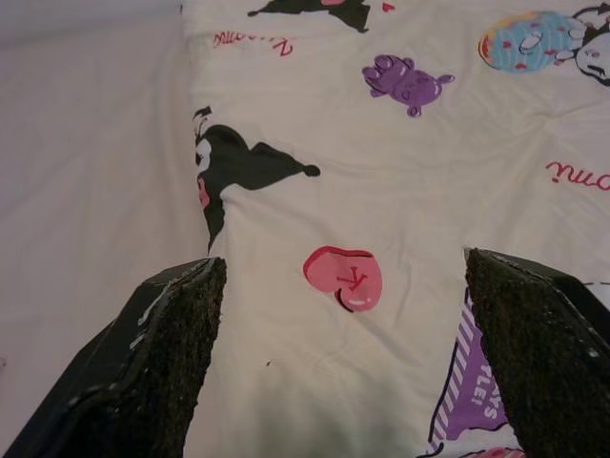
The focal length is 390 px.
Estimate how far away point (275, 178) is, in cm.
43.2
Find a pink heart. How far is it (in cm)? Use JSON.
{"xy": [345, 279], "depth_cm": 34.8}
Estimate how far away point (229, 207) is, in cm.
41.7
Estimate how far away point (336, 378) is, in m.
0.31
